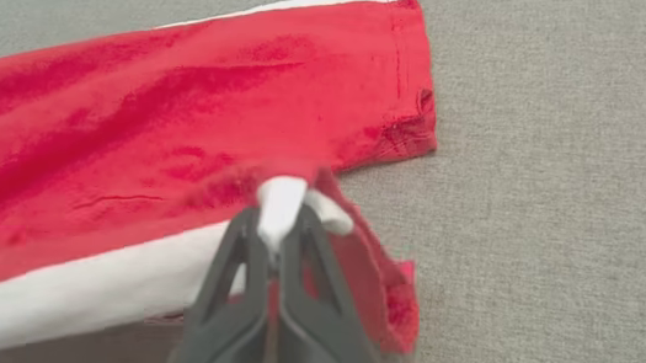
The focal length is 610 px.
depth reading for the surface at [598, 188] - 25.4 centimeters.
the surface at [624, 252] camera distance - 23.4 centimeters.
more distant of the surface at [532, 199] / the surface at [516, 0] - The surface at [516, 0].
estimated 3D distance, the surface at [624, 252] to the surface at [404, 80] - 12.3 centimeters.
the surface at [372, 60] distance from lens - 31.5 centimeters.
